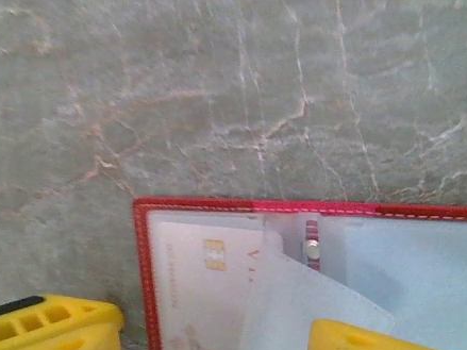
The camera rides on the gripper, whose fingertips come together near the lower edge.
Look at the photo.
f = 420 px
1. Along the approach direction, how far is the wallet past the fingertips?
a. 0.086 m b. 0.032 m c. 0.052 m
c
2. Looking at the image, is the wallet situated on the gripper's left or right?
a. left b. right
b
